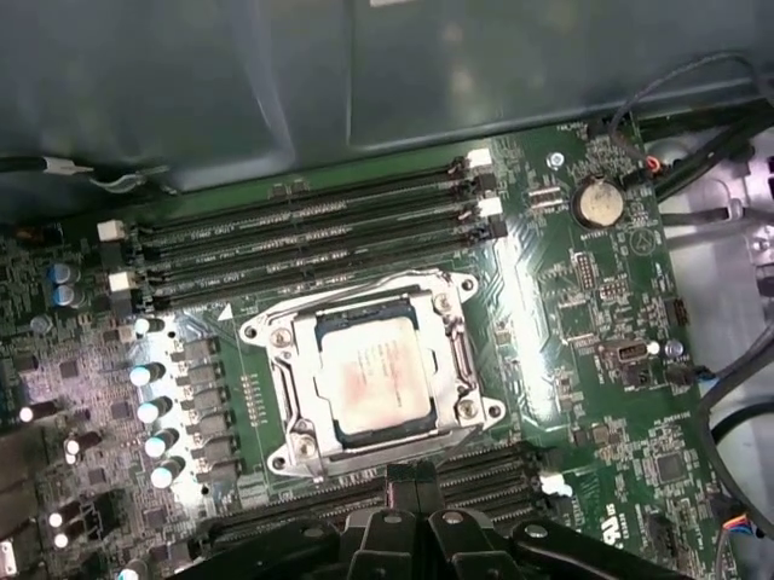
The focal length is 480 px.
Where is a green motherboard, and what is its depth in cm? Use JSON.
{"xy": [569, 303], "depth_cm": 21.3}
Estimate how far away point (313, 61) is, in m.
0.126
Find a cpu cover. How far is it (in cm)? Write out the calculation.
Pixel: (450, 317)
Edge pixels: (276, 396), (470, 352)
Span in the image = √((470 - 276)² + (396 - 352)²) = 199 px
Real span ≈ 8.3 cm
Distance = focal length · real span / span in the image = 480 · 8.3 / 199 = 20.0 cm
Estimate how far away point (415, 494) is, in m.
0.133
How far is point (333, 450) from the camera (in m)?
0.196
